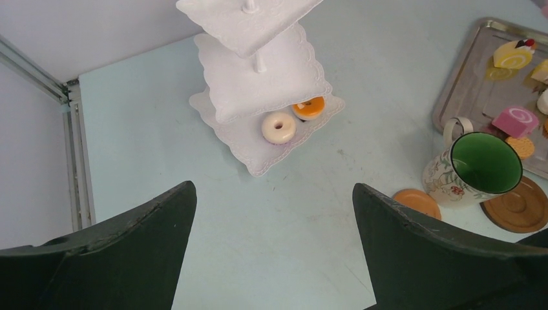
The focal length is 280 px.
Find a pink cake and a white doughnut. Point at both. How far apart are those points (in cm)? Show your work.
Pink cake: at (516, 121), depth ~ 50.9 cm
White doughnut: at (278, 123), depth ~ 55.5 cm
Gap across the image ~ 44.0 cm
Depth gap = 55.5 - 50.9 = 4.6 cm
Total distance = sqrt(gap across the image**2 + depth gap**2) = sqrt(44.0**2 + 4.6**2) = 44.2 cm
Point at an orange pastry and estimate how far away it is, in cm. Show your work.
Pixel: (307, 110)
Edge pixels: (295, 114), (324, 105)
Size in the image = sqrt((324 - 295)**2 + (114 - 105)**2) = 30 px
True size ~ 6.2 cm
Depth = focal length * true size / size in the image = 280 * 6.2 / 30 = 57.9 cm
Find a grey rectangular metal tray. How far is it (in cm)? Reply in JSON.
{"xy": [484, 90], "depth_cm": 58.6}
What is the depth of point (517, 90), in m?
0.581
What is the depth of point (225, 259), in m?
0.496
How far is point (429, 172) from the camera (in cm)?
49.6
